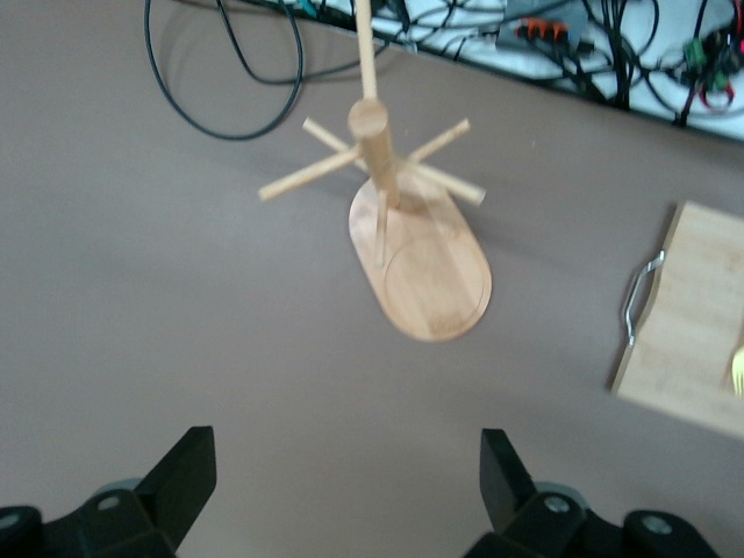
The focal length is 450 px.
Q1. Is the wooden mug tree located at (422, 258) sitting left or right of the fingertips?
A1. right

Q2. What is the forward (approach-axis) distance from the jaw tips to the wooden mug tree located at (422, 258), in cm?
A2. 39 cm

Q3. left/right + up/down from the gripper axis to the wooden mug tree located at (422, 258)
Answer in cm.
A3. 7 cm to the right, then 6 cm up

